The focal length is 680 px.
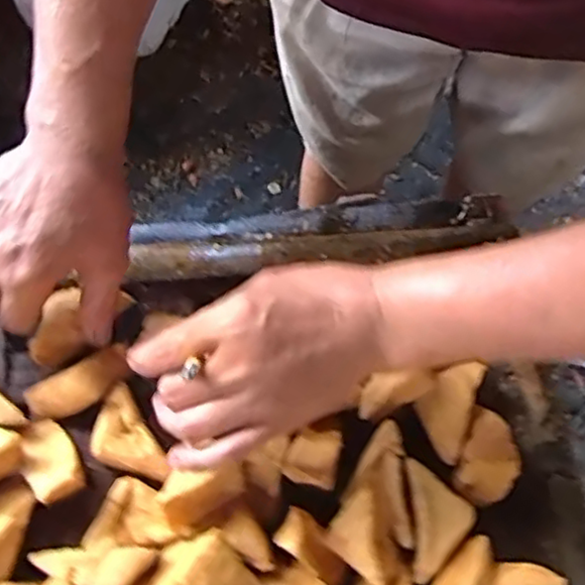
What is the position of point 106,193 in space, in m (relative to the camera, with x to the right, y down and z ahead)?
(-0.107, -0.057, 0.387)

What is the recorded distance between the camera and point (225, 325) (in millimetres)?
351

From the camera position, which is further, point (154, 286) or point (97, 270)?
point (154, 286)

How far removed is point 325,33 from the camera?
0.592m

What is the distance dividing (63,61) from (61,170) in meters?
0.059

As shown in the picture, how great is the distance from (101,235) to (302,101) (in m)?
0.344

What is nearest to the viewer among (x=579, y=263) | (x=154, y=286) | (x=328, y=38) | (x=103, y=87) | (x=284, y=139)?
(x=579, y=263)

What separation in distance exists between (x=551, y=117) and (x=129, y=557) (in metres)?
0.503

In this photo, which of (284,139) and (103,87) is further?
(284,139)

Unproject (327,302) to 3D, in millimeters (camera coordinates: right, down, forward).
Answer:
(18, 5, 362)

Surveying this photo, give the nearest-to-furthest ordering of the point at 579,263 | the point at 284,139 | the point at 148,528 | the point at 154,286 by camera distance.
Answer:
the point at 579,263
the point at 148,528
the point at 154,286
the point at 284,139

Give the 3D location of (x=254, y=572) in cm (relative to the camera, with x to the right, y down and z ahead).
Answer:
(-2.3, 16.9, 41.2)

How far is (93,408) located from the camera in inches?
17.51

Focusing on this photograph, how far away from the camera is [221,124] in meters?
1.210

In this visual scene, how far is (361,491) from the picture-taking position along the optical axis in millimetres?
443

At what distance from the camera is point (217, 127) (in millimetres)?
1207

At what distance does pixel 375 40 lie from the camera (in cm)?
58.6

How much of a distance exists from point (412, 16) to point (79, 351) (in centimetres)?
36.0

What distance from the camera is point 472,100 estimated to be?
67.4 centimetres

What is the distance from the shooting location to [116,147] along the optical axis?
1.268ft

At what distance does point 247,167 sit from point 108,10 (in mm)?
840

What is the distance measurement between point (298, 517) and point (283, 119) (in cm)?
94.1

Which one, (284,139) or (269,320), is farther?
(284,139)
